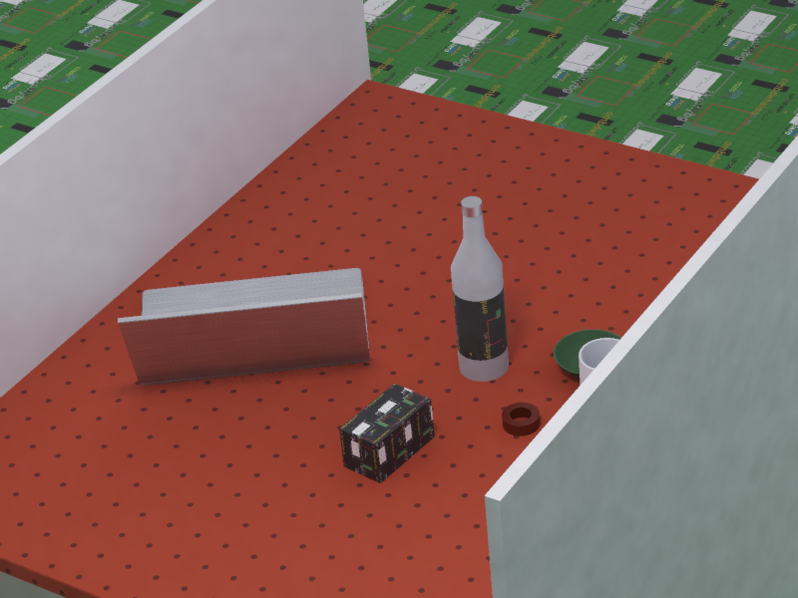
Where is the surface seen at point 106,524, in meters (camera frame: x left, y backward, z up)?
(0.418, -3.394, -0.323)

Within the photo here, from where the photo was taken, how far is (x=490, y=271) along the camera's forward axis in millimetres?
3485

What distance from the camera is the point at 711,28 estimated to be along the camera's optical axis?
5.898 m

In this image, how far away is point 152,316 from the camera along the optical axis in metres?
3.450

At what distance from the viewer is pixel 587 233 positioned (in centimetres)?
388.8

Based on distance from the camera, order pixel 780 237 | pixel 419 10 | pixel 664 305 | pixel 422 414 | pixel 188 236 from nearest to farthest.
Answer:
pixel 664 305 < pixel 780 237 < pixel 422 414 < pixel 188 236 < pixel 419 10

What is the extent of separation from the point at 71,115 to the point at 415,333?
2.060 feet

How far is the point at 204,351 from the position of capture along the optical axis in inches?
140.33

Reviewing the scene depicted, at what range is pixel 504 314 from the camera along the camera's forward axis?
11.649 feet

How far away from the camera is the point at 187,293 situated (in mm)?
3822

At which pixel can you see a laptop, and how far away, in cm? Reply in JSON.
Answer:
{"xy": [248, 327], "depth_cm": 350.4}

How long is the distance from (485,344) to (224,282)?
0.509m

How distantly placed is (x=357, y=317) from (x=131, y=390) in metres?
0.392

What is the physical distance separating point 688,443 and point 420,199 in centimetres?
99.9

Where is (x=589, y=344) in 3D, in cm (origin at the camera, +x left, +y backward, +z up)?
(-27.8, -347.9, -6.6)

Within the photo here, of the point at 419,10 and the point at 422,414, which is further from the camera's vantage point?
the point at 419,10

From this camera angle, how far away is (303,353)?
3605 millimetres

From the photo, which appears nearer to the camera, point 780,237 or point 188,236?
point 780,237
